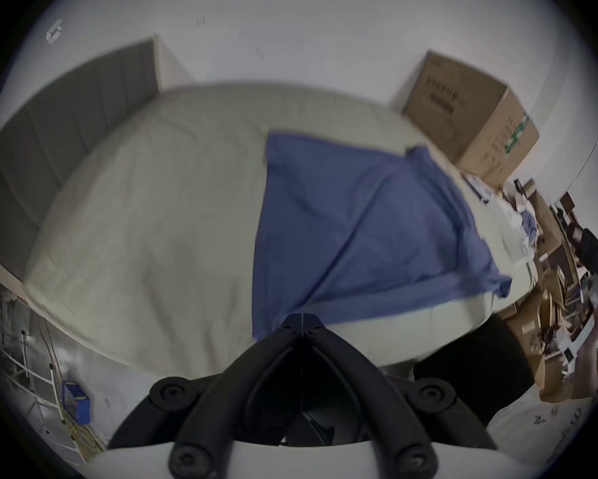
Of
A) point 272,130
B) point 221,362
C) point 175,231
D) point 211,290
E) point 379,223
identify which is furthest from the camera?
point 272,130

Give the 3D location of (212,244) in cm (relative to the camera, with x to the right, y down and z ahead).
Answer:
(-12.7, 0.8, 26.0)

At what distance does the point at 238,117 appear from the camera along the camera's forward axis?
17.95 inches

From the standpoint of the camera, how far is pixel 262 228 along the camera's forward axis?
285 mm

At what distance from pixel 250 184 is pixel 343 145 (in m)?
0.279

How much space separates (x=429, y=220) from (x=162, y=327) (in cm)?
52.7

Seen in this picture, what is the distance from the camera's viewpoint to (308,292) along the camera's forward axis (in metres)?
0.243

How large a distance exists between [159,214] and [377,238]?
37.6 centimetres

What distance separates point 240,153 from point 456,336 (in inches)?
22.71

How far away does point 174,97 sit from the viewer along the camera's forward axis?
1.758ft

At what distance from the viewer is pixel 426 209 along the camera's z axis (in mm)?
384

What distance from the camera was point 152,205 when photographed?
0.273m

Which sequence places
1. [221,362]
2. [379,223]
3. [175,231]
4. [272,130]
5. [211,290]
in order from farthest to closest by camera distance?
[272,130] → [379,223] → [175,231] → [211,290] → [221,362]

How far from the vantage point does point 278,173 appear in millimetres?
349

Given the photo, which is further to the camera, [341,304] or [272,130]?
[272,130]

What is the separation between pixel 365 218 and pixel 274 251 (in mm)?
173

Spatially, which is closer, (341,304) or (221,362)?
(221,362)

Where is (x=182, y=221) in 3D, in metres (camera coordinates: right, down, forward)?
(-0.187, -0.028, 0.269)

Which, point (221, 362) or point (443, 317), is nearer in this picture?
point (221, 362)

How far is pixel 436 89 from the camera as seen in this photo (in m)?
0.617

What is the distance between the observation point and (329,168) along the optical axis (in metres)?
0.382

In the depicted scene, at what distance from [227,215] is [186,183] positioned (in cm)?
12.1

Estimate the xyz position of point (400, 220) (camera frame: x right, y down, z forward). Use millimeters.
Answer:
(203, -37, 343)
